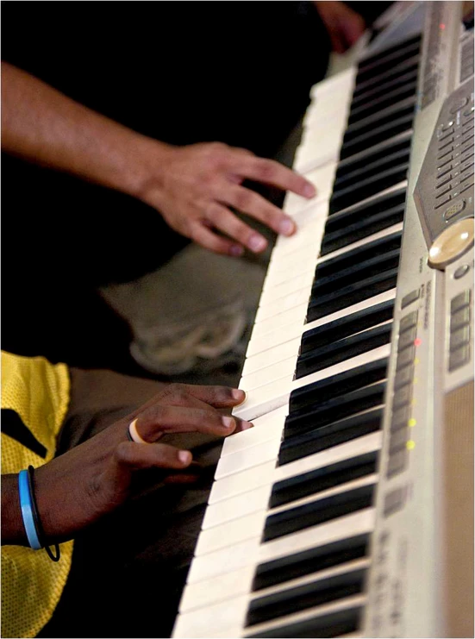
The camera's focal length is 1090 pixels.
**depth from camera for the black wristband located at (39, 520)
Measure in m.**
0.838

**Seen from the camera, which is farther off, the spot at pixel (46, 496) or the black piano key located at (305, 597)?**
spot at pixel (46, 496)

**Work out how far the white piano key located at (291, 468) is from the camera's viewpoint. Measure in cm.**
74.7

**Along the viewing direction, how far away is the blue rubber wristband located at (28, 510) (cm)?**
83.7

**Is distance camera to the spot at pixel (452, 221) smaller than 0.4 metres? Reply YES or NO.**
NO

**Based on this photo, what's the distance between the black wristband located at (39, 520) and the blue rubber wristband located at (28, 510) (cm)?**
1.1

